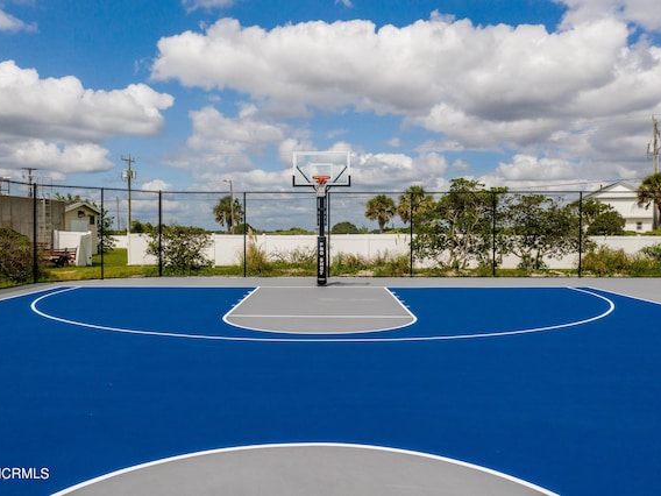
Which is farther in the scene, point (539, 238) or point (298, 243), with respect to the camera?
point (298, 243)

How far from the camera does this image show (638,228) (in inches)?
2138

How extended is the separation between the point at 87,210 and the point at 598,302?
33186 mm

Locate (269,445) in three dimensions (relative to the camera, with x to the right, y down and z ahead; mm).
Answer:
(-504, 1626, 4525)

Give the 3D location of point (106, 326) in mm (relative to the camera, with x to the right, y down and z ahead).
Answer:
(-4149, 1454, 10093)

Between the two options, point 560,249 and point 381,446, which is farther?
point 560,249

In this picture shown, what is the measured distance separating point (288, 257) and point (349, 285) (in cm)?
550

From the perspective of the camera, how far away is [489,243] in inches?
828

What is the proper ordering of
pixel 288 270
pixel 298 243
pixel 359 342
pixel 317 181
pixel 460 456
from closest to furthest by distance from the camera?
pixel 460 456 → pixel 359 342 → pixel 317 181 → pixel 288 270 → pixel 298 243

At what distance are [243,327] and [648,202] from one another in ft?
127

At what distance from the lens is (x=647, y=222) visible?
54.4 meters

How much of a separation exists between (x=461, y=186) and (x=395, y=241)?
384 centimetres

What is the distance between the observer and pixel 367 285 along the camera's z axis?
17.4 m

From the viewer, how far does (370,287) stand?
671 inches

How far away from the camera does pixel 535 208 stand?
69.6 ft

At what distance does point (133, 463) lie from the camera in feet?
13.5

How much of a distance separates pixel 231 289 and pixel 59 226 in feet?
72.1

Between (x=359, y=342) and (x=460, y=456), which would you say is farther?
(x=359, y=342)

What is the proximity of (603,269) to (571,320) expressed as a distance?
10851 mm

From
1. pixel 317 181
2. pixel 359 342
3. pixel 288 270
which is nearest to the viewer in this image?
pixel 359 342

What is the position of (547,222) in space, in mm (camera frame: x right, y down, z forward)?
(8361, -964, 21421)

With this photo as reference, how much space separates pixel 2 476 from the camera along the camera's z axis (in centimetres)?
390

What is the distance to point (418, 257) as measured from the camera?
2154cm
